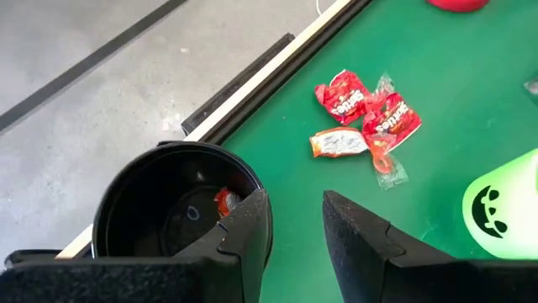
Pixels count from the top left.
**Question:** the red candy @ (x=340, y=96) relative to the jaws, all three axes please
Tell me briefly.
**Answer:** 9cm to the right, 0cm up and 29cm forward.

